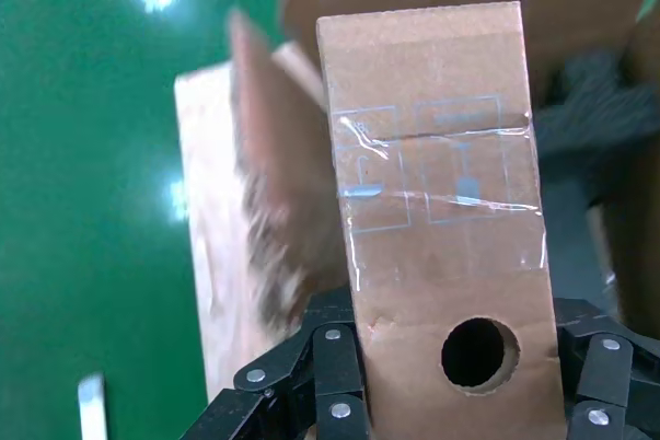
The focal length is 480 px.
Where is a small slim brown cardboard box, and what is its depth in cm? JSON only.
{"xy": [441, 212], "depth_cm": 12.6}
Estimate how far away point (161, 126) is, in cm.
49.7
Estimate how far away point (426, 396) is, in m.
0.128
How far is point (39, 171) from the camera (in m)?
0.520
